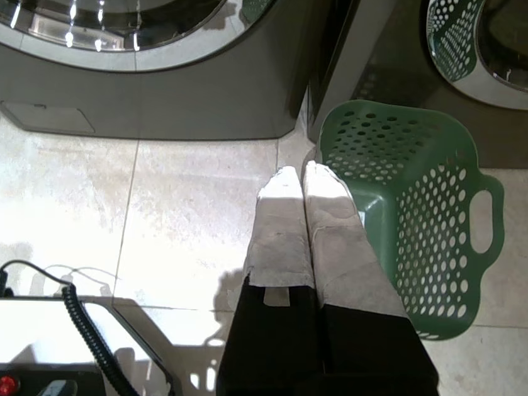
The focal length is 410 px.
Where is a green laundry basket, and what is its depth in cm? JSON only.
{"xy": [399, 150], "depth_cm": 81.6}
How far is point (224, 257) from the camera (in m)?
0.899
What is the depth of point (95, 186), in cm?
92.6
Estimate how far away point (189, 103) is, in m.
0.815
